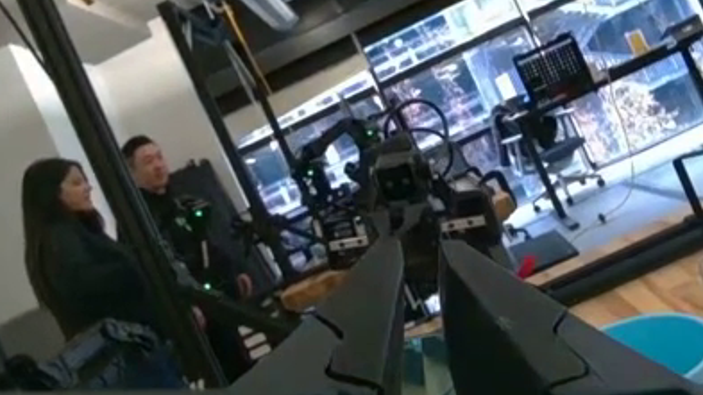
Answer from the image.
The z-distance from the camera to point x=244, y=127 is 163.3 inches.
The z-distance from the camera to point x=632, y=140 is 157.7 inches.
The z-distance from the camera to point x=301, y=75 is 171.6 inches.
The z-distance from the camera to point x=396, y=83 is 168.4 inches.
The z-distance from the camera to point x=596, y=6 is 158.1 inches.
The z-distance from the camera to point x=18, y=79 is 138.6 inches.
